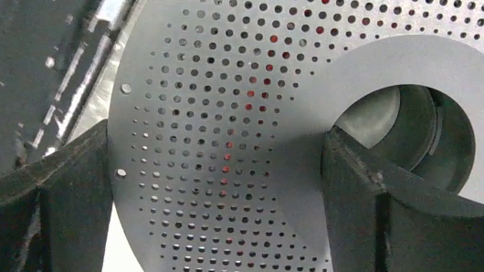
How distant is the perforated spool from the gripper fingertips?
Close to 43 mm.
